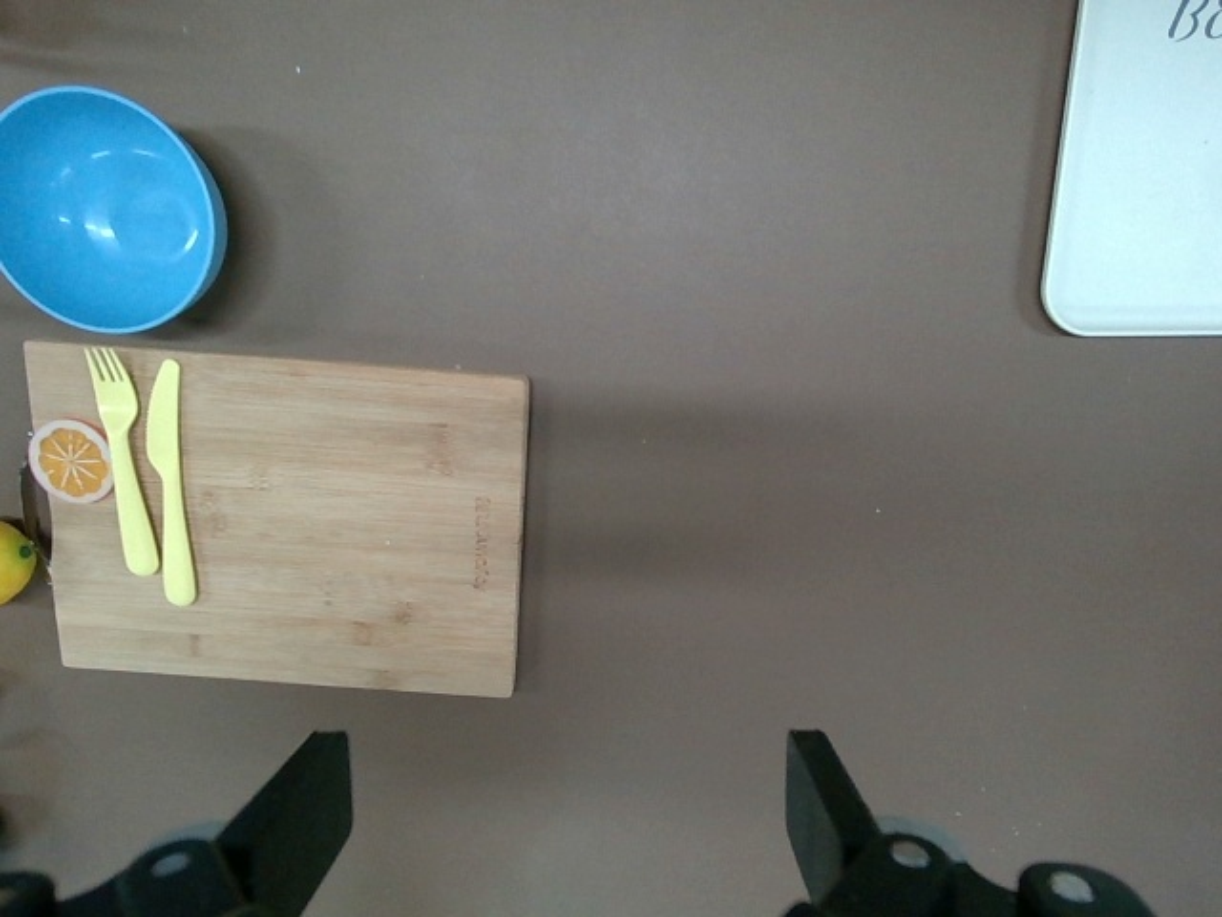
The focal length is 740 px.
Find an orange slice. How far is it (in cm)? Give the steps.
Location: (69, 453)
Edge pixels: (29, 462), (109, 462)
Size in the image = 109 - 29 = 80 px
Physical size: about 5.4 cm
Depth = focal length * physical size / size in the image = 740 * 5.4 / 80 = 50.0 cm
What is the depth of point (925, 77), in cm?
46.1
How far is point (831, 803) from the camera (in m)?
0.119
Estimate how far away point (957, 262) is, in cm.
48.8
